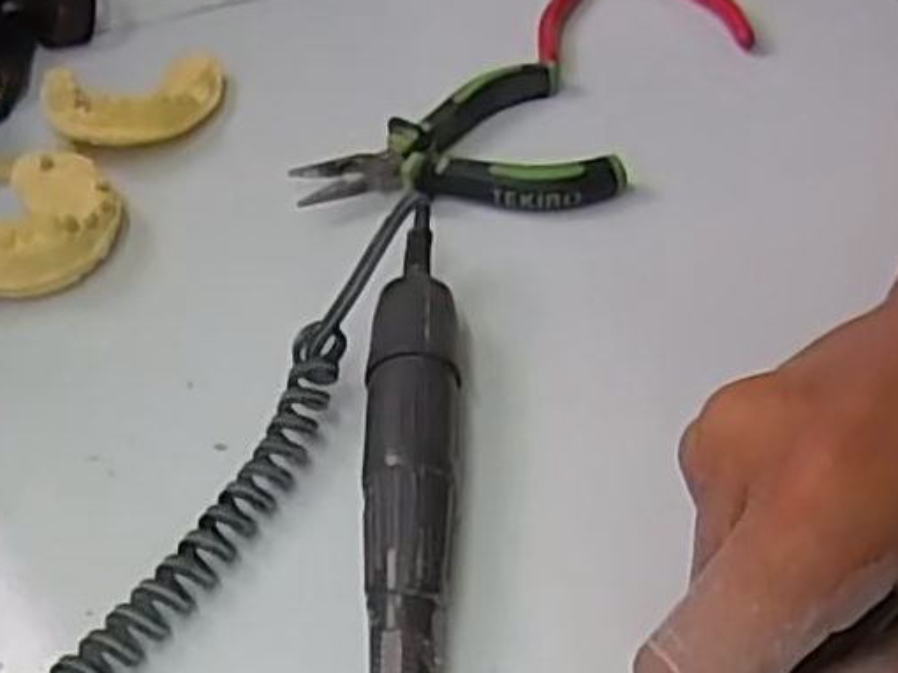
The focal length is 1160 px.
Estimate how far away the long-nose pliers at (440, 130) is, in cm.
44.3
